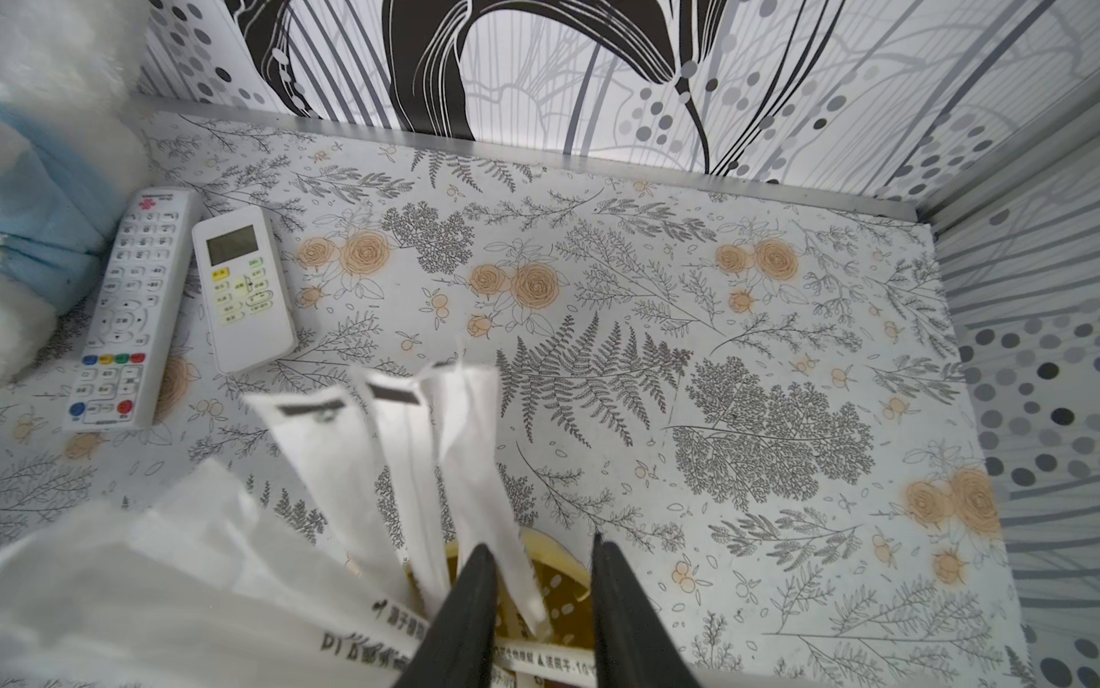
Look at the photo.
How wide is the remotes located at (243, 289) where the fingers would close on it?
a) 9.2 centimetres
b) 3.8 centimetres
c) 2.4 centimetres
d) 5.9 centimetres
d
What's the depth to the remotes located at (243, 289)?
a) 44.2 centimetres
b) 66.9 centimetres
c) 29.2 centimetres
c
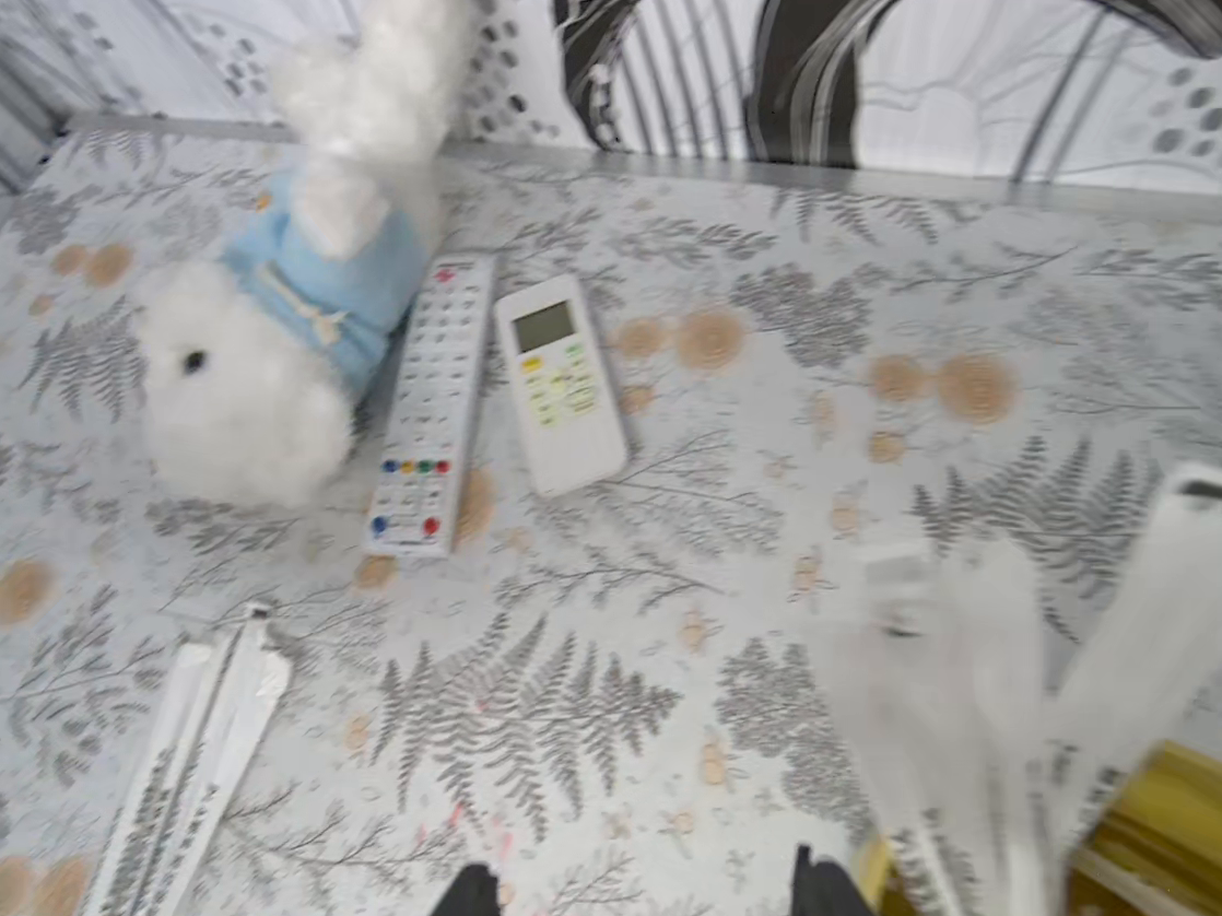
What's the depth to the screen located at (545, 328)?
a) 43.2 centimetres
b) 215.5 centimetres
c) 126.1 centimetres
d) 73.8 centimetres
a
